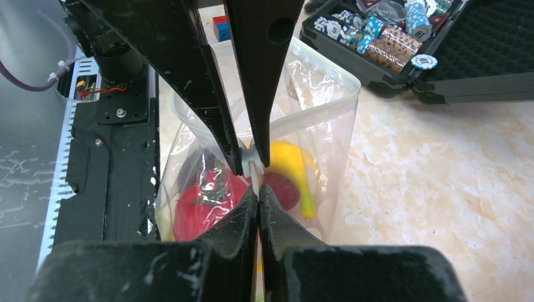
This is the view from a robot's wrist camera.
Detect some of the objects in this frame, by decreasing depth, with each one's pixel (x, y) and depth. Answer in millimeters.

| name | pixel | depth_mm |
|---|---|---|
| poker chip | [421, 61] | 455 |
| black plastic case | [484, 51] | 440 |

